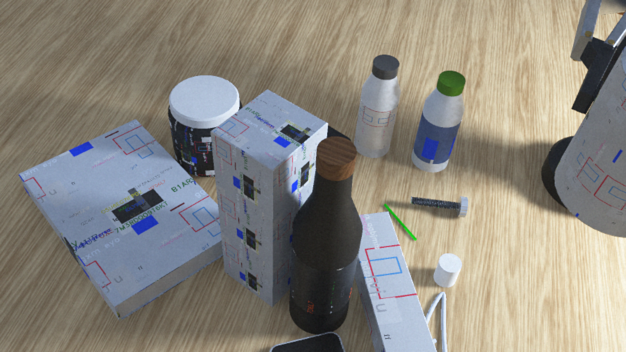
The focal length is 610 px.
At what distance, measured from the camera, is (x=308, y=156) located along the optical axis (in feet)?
1.656

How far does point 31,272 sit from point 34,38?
42.1 cm

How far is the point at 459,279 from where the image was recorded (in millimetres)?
653

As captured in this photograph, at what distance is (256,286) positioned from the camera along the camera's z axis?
24.16 inches

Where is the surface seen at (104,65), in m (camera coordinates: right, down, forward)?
(-0.297, -0.158, 0.863)

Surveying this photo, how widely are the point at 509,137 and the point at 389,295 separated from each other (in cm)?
33.0

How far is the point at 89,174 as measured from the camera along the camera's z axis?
68.7 cm

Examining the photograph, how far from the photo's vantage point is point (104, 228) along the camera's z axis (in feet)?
2.096

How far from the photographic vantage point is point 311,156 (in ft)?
1.671

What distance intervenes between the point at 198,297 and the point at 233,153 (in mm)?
204

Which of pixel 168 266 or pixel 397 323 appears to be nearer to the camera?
pixel 397 323

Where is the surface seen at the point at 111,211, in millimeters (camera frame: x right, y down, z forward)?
(-217, 38, 654)

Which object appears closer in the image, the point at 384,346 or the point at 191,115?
the point at 384,346

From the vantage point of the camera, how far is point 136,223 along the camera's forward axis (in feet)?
2.117

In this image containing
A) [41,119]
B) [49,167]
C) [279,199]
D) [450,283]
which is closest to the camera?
[279,199]

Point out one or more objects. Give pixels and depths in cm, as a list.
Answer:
- book [127, 215]: 65.1 cm
- bottle [378, 107]: 70.6 cm
- jar [198, 118]: 66.1 cm

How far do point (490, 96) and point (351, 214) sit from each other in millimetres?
455

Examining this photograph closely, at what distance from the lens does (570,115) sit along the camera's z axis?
843mm
